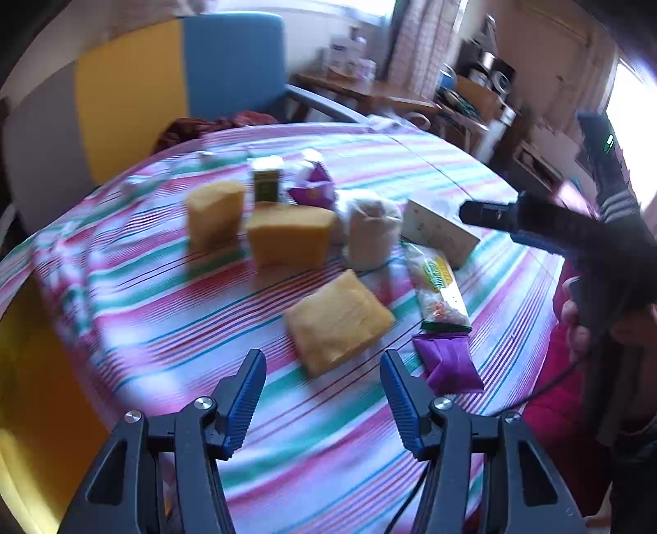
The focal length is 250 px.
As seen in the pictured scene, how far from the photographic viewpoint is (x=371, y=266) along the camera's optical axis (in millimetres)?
242

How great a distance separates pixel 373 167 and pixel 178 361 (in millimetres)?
393

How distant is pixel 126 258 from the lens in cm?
21.5

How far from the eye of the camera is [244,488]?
0.123 m

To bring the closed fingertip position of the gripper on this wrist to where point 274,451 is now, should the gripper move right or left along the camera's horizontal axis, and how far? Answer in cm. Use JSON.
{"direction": "left", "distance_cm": 3.3}

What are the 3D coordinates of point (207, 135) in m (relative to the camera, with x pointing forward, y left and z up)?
(0.333, 0.192, 0.252)

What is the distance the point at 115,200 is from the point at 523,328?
0.567 meters

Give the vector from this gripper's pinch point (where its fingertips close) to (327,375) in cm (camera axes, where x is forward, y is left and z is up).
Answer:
(5.4, -0.4, -3.2)

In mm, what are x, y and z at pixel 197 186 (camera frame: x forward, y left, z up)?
(293, 170, 137)

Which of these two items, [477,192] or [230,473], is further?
[477,192]

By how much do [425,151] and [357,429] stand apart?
565mm

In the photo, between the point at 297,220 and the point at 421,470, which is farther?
the point at 297,220

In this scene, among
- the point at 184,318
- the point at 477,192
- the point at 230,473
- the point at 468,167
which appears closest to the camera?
the point at 230,473

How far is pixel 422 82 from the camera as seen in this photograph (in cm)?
104.2

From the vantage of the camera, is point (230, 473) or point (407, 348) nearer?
point (230, 473)

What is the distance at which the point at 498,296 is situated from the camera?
25.7 centimetres

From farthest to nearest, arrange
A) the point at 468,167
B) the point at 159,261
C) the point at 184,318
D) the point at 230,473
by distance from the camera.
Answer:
the point at 468,167, the point at 159,261, the point at 184,318, the point at 230,473

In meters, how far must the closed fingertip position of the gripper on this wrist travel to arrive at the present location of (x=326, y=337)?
0.044

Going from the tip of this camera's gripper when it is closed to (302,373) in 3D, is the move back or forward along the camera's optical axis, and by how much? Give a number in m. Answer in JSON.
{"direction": "forward", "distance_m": 0.052}

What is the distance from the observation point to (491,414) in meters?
0.170

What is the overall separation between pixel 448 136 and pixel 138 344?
2.130 metres

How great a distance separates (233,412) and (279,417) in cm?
9.9

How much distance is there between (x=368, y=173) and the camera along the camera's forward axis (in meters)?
0.369

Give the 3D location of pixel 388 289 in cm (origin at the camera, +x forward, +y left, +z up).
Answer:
(24.2, -6.4, -0.2)

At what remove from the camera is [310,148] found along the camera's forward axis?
394mm

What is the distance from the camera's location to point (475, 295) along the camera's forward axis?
252 mm

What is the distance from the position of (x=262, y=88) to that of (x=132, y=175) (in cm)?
66.0
